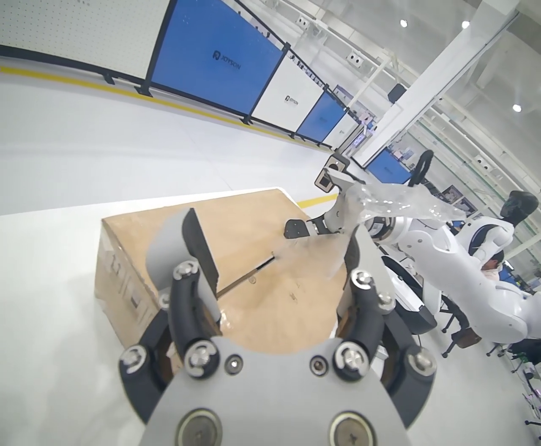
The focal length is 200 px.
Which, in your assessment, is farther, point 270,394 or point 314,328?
point 314,328

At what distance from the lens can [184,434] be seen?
0.044 meters

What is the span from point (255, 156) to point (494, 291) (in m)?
2.470

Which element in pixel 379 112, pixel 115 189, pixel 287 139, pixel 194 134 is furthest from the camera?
pixel 379 112

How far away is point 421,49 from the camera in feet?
14.054

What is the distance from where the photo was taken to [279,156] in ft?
9.932

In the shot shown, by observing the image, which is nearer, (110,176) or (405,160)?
(110,176)

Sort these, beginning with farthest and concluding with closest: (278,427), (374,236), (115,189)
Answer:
1. (115,189)
2. (374,236)
3. (278,427)

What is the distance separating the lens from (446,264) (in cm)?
32.5

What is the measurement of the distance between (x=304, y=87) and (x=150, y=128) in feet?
8.597

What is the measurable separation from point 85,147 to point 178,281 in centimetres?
161.0

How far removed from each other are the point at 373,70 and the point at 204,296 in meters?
6.784

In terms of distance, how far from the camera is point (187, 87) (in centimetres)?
213.0

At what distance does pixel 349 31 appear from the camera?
16.253 feet

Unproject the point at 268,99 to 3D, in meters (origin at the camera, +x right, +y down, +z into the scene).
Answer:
(-0.120, -1.860, 3.002)

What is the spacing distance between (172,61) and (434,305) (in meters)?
3.232

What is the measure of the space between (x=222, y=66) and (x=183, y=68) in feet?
1.456

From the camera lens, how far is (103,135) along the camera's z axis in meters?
1.280

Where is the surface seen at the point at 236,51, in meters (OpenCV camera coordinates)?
(-0.446, -1.876, 2.120)

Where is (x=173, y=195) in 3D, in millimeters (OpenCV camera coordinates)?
(-689, -183, 1336)

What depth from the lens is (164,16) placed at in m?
1.516

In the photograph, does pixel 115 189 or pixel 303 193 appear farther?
pixel 303 193

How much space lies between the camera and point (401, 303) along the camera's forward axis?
1.645 m
